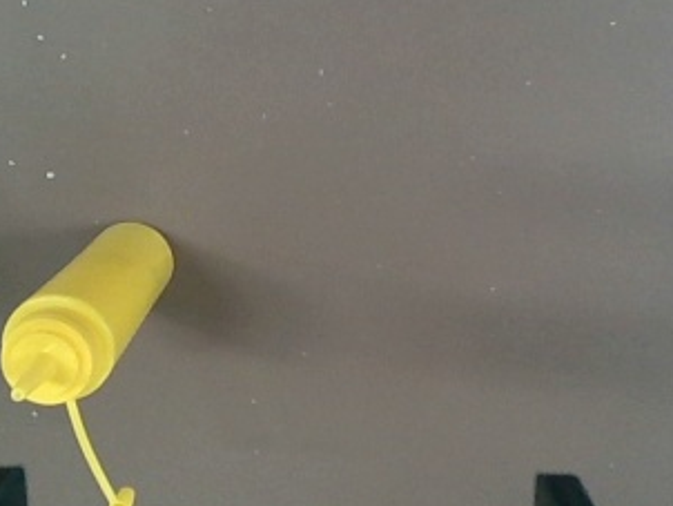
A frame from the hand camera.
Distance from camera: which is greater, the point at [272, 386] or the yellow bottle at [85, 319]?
The point at [272, 386]
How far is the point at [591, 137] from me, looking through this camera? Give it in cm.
~47.3 cm
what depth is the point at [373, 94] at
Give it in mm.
~470 mm
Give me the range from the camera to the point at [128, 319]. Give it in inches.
~15.8 in
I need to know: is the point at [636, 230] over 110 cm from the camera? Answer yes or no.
No
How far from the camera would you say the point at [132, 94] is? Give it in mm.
~473 mm
